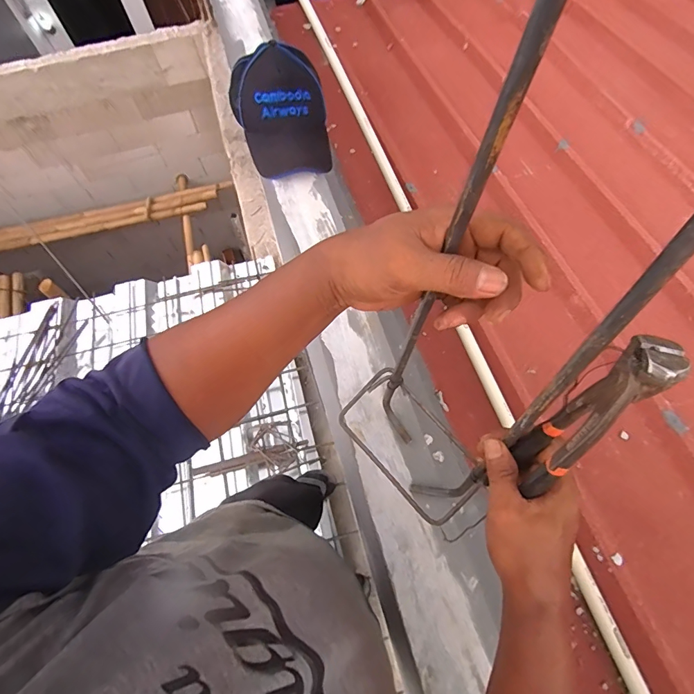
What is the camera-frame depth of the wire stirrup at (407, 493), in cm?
41.9
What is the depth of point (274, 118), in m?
0.65
